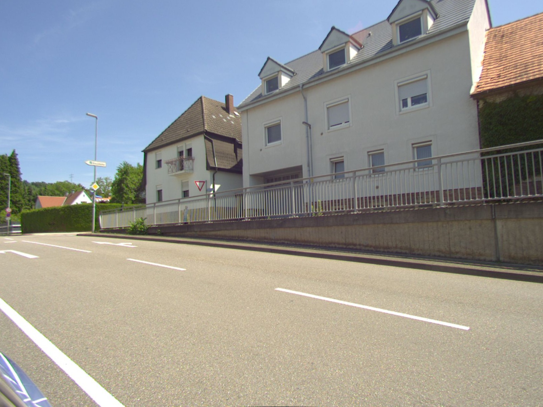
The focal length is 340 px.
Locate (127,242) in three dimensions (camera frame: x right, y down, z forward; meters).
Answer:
(-6.91, 1.82, 16.40)

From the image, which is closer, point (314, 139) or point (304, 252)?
point (304, 252)

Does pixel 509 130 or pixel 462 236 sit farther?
pixel 509 130

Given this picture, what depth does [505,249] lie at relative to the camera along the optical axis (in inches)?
295

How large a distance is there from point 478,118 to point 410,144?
281cm

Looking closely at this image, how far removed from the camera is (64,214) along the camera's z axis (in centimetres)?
3641

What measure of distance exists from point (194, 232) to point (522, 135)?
13857mm

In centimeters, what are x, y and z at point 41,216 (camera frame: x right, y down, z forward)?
(-2515, 141, 3779)

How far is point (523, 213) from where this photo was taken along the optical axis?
7.22 meters

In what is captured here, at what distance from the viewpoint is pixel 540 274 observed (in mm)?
6311

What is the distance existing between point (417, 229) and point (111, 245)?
481 inches

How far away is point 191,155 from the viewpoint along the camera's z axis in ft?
94.0

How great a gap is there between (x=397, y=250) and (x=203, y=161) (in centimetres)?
1851

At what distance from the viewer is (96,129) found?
2460cm

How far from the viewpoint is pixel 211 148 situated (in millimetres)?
25026

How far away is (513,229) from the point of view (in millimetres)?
7402

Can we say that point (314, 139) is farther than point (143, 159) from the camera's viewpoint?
No

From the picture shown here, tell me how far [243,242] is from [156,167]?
19.0 meters

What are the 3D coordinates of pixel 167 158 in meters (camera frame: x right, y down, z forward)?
(-8.61, -3.66, 28.25)

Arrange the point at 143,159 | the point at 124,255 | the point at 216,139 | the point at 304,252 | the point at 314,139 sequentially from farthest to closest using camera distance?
1. the point at 143,159
2. the point at 216,139
3. the point at 314,139
4. the point at 124,255
5. the point at 304,252

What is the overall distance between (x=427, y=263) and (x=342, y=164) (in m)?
11.0

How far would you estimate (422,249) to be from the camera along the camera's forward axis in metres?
8.76

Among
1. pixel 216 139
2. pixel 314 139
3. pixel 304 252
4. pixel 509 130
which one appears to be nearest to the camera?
pixel 304 252
